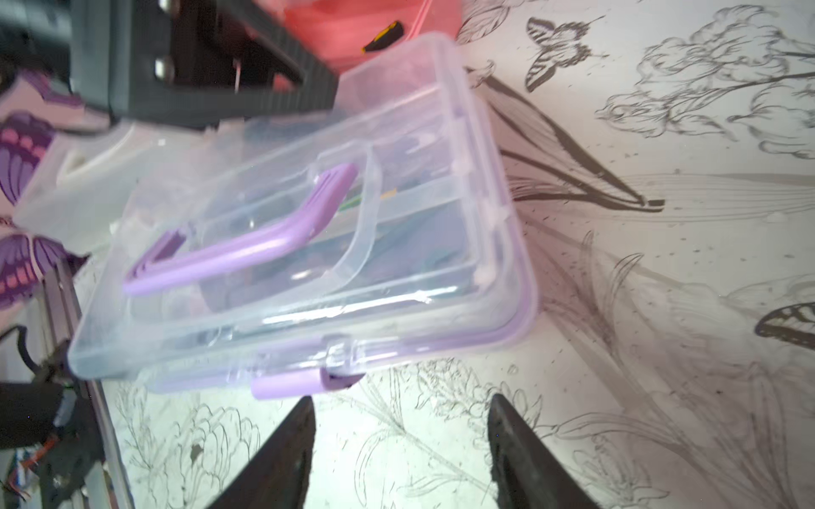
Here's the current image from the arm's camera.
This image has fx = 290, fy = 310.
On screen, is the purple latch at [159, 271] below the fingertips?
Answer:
no
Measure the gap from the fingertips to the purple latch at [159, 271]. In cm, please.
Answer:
13.0
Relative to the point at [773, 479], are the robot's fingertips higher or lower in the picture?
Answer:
higher
